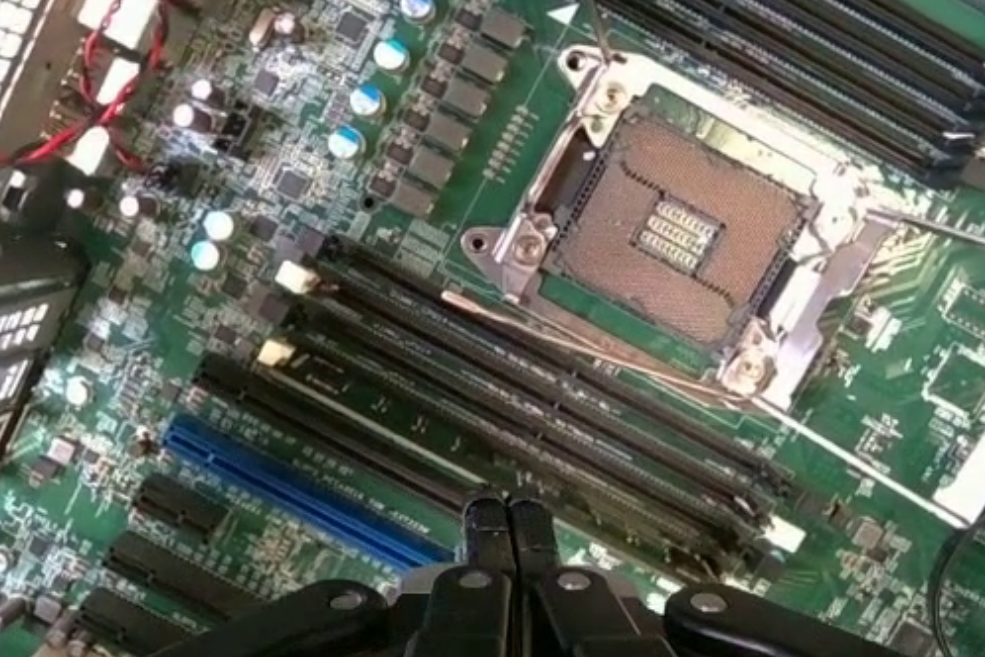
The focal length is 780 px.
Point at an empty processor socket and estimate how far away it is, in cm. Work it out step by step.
Location: (677, 228)
Edge pixels: (588, 184), (773, 277)
Size in the image = √((773 - 588)² + (277 - 184)²) = 207 px
Physical size ≈ 5.7 cm
Depth = focal length · physical size / size in the image = 780 · 5.7 / 207 = 21.5 cm
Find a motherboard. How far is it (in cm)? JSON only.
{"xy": [311, 40], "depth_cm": 21.4}
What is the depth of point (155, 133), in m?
0.218
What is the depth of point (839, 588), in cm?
22.4
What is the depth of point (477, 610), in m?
0.098
